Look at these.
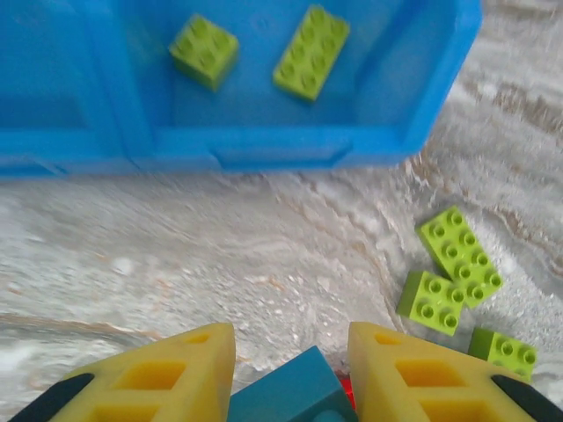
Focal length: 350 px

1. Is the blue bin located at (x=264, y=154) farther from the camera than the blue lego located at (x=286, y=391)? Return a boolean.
True
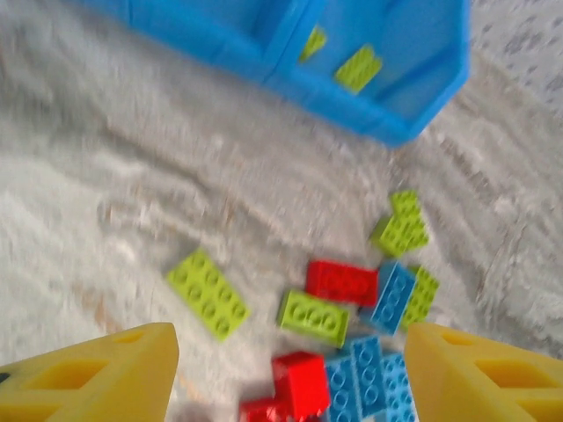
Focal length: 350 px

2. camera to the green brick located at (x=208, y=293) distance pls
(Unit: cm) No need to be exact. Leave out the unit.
25
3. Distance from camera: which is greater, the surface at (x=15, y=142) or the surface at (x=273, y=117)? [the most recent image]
surface at (x=273, y=117)
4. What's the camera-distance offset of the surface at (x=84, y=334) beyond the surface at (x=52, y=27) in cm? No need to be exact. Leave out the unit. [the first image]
8
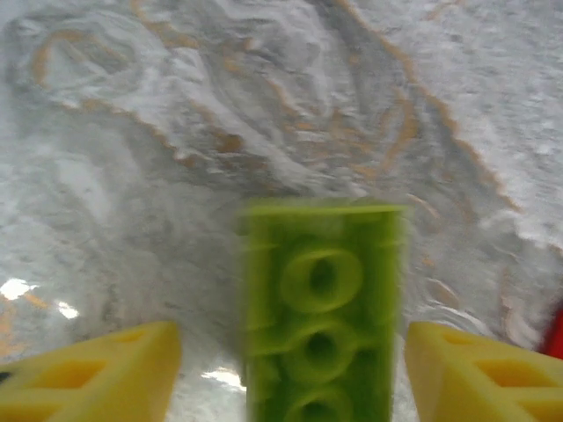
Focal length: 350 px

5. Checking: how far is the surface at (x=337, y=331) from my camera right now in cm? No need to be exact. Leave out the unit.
8
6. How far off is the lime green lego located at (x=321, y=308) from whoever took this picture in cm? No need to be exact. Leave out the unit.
7
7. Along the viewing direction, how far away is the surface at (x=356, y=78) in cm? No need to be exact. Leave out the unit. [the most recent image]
9
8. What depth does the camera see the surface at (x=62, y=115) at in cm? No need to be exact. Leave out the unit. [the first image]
22
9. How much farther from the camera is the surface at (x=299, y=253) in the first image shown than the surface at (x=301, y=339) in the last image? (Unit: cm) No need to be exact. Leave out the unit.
15
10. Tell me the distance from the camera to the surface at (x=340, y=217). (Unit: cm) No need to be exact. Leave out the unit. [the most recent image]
7
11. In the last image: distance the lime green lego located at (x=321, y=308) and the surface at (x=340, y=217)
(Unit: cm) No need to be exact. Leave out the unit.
2
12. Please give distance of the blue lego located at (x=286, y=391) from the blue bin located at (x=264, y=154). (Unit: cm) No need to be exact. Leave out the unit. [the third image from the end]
12
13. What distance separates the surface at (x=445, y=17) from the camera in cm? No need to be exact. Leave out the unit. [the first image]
14
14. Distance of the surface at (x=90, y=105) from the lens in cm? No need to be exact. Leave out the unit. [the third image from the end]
14
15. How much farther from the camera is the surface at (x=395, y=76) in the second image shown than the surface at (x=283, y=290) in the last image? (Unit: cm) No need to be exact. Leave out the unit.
29
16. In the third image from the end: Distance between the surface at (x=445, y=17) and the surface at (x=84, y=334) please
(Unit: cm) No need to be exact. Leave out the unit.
25
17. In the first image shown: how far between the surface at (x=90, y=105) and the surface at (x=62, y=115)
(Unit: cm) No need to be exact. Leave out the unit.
10
